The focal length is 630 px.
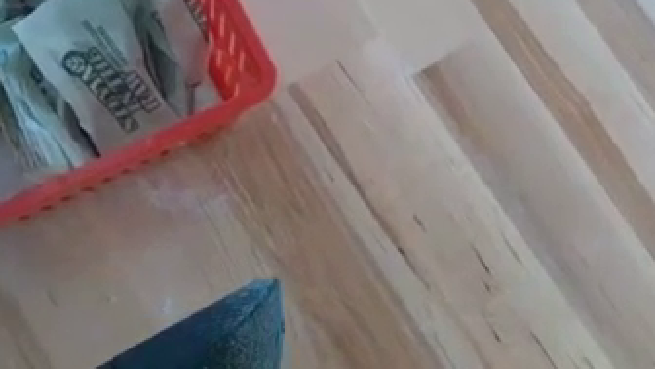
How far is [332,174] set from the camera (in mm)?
255

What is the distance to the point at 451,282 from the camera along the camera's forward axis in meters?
0.248

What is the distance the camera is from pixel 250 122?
257mm

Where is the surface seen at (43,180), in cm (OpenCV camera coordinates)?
(-8.9, -0.1, 21.8)

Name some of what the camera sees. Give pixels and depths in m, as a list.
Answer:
- bin [34, 38]: 0.215 m
- good many packets [94, 57]: 0.224 m

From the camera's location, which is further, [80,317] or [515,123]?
[515,123]

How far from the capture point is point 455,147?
0.260 meters

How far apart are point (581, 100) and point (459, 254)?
9.0 centimetres

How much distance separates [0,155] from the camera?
0.746ft

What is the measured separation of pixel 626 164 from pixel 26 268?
240 mm

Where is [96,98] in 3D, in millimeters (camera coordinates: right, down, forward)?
(-76, -29, 227)

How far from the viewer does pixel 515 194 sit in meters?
0.257

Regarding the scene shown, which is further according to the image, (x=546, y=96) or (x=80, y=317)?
(x=546, y=96)

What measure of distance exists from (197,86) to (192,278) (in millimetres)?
70

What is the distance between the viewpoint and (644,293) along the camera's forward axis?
251 millimetres

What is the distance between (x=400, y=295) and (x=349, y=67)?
0.096 meters

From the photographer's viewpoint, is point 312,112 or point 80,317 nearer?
point 80,317

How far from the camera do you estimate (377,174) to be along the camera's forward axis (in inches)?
10.06
